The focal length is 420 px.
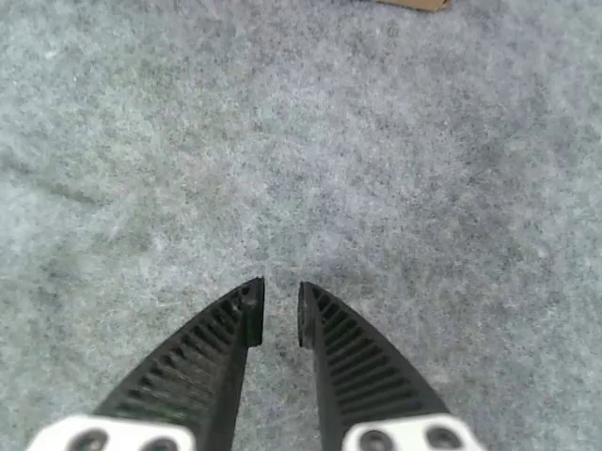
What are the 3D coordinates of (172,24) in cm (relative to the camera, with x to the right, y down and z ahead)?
(-4.8, -7.1, 14.9)

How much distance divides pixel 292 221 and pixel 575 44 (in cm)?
13.4

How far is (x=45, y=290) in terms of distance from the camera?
0.133 m

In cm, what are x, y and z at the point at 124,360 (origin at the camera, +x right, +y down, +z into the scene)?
(-5.8, 4.2, 13.3)

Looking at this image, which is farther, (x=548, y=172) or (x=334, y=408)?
(x=548, y=172)

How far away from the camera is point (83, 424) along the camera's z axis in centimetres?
7.0

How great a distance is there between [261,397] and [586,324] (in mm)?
118

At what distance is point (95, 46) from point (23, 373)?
108 mm

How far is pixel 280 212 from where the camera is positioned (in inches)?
5.72

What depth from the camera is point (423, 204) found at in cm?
15.1

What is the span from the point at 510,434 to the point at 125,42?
188 millimetres

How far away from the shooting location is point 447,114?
6.18 inches

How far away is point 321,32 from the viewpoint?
15.6 centimetres

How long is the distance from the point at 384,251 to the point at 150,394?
9.0cm

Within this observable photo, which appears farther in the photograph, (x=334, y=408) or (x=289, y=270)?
(x=289, y=270)

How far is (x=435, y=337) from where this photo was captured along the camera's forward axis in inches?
5.74

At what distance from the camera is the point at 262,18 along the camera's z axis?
0.154 m

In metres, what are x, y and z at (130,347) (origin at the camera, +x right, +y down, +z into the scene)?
(-0.056, 0.038, 0.134)

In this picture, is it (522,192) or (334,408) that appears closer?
(334,408)

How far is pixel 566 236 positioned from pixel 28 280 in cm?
18.4

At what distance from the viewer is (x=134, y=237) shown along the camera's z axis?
5.46 inches
